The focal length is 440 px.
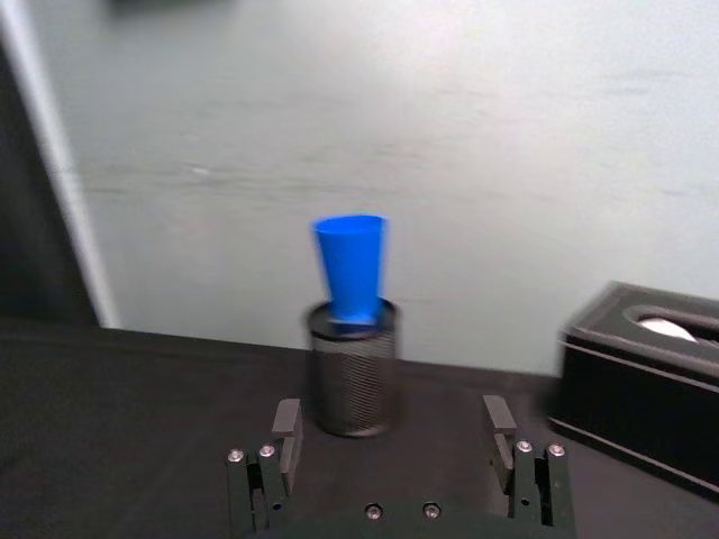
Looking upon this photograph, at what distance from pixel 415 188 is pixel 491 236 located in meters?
0.14

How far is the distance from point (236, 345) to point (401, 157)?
368 millimetres

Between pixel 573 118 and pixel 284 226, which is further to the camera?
pixel 284 226

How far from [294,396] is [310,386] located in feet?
0.07

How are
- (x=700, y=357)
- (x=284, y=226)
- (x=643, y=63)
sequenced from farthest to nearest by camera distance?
(x=284, y=226), (x=643, y=63), (x=700, y=357)

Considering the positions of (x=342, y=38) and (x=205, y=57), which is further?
(x=205, y=57)

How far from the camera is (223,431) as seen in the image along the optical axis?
401 millimetres

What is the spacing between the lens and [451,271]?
71.9 centimetres

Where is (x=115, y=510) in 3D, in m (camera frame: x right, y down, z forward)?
(-0.180, 0.178, 0.324)

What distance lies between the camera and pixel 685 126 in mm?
547

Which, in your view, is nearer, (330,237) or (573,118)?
(330,237)

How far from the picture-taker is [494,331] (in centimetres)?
73.1

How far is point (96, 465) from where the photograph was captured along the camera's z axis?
37.0 centimetres

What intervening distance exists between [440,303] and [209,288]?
0.47 meters

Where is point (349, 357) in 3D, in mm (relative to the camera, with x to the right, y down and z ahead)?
(-7, 70, 357)

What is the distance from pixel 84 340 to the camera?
0.59 metres

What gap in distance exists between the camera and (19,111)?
0.84m

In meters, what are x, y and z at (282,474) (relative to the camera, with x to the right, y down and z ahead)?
(-0.023, 0.063, 0.135)

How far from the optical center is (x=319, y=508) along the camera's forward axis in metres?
0.31

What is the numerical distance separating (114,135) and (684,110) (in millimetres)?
937

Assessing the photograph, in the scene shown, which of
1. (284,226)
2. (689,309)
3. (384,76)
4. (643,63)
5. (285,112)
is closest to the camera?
(689,309)

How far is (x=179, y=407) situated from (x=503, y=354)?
519 millimetres

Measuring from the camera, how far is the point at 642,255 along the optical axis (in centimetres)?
61.5
